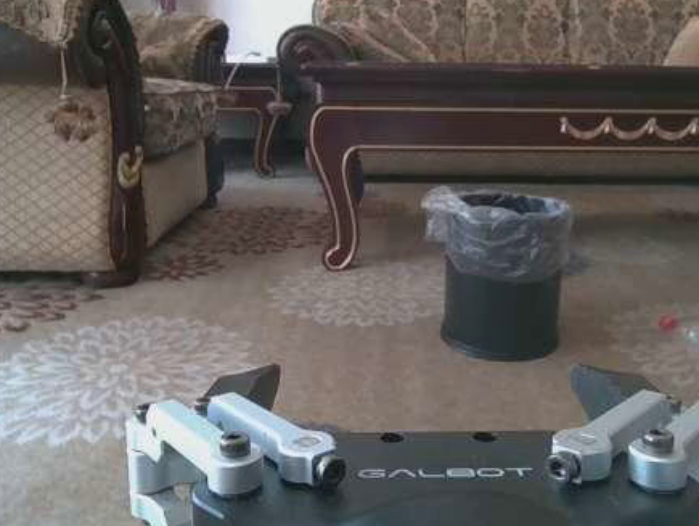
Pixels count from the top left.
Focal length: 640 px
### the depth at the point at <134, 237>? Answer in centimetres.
It's roughly 150.0 centimetres from the lens.

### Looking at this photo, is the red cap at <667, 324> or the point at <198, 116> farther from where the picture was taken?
The point at <198, 116> is deeper.

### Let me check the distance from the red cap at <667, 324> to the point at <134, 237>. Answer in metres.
Approximately 1.168 metres.

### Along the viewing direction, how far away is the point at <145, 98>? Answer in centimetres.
The point at <145, 98> sits about 154.1 centimetres away.

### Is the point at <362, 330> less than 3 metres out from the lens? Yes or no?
Yes

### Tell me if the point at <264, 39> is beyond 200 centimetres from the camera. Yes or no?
Yes

